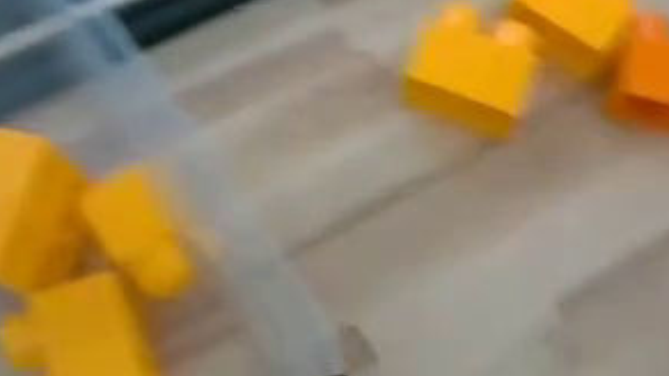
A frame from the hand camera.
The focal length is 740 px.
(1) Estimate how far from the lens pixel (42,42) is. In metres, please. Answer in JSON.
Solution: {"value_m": 0.421}
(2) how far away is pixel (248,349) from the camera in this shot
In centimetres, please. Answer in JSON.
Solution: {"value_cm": 37.7}
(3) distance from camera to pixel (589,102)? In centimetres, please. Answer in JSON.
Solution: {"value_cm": 41.8}
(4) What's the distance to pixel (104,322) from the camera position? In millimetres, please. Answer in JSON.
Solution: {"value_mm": 349}
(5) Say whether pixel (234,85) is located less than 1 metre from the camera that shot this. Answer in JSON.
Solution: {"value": true}
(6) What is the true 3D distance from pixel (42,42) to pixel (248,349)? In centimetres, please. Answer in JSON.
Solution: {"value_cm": 19.1}
